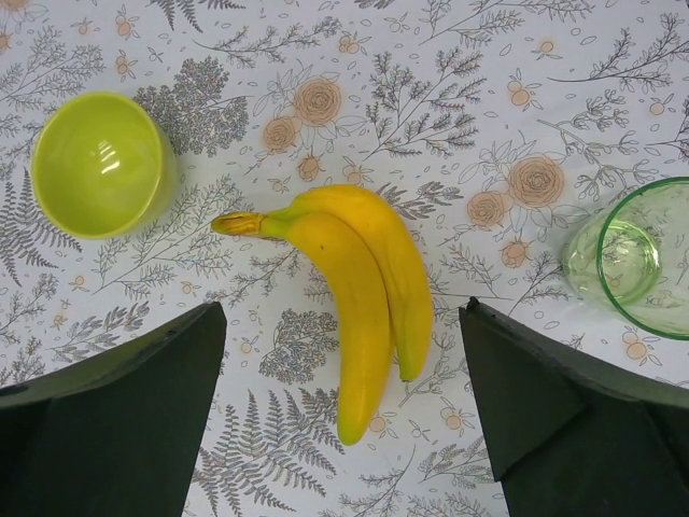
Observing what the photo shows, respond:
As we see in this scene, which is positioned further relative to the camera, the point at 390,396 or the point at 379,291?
the point at 390,396

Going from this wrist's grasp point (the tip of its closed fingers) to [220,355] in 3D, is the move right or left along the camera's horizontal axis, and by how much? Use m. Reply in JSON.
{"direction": "left", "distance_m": 0.041}

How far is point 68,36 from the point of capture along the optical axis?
0.387 metres

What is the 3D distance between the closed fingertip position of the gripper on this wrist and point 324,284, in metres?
0.184

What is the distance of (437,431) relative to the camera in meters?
0.313

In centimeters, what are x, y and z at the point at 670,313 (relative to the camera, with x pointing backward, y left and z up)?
(-24.5, -19.1, -2.9)

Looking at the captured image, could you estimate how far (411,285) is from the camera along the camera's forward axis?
0.269 meters

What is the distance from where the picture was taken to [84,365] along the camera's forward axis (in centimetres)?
9.1

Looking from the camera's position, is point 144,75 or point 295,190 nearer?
point 295,190

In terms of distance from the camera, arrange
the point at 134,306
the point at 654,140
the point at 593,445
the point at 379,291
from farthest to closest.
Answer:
the point at 134,306 > the point at 654,140 > the point at 379,291 > the point at 593,445

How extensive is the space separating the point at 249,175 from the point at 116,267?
5.73 inches

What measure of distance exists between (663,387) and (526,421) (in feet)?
0.092

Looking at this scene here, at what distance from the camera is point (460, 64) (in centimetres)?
32.1

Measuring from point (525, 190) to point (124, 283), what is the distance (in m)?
0.340

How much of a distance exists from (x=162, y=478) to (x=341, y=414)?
0.593 ft

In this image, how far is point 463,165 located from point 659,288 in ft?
0.517

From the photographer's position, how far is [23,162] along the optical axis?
0.391 meters

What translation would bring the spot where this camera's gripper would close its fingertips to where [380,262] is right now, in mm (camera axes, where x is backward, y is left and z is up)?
(-122, -24, 19)

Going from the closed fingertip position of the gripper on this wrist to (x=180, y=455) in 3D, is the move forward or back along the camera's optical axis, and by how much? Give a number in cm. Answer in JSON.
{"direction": "back", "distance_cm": 3.7}

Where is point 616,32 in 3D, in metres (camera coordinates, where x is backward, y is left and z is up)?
(-0.302, -0.197, 0.168)

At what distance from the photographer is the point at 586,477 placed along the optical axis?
6.9 cm

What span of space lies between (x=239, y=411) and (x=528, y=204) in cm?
27.8

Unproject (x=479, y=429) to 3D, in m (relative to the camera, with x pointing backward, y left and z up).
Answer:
(-0.308, -0.099, -0.122)

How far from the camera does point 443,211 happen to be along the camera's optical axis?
0.319m

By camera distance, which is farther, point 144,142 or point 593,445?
point 144,142

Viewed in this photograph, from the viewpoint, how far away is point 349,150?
334 millimetres

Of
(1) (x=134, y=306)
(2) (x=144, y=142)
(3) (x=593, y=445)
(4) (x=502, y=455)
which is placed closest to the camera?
(3) (x=593, y=445)
